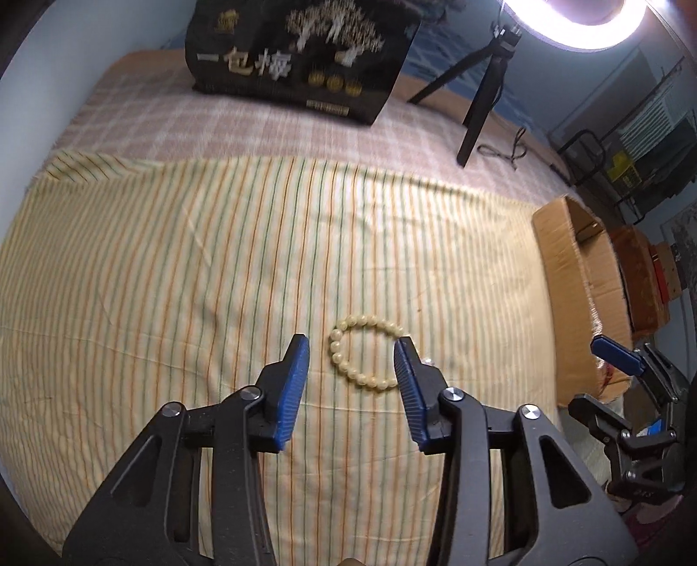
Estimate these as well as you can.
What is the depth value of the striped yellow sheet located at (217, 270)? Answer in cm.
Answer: Approx. 16.8 centimetres
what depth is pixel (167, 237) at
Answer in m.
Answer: Approx. 0.162 metres
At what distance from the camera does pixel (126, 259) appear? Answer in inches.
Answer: Approx. 5.7 inches
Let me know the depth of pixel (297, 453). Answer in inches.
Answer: Approx. 5.6 inches
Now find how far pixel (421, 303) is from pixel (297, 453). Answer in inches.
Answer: Approx. 5.6 inches
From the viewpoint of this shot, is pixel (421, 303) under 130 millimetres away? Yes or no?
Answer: No
